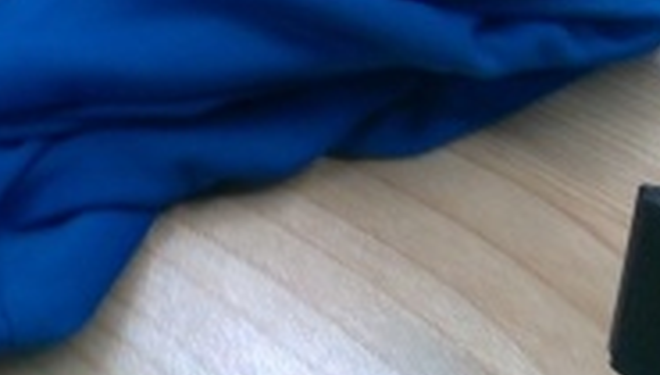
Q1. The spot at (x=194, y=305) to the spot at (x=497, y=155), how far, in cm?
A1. 6.3 cm

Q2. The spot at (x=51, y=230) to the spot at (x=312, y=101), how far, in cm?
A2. 5.0 cm

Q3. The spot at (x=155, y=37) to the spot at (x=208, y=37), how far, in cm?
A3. 0.9 cm

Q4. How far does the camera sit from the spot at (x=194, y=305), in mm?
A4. 127 mm

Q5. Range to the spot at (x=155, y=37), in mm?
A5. 123 mm

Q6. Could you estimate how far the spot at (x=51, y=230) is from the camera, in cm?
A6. 12.5 cm

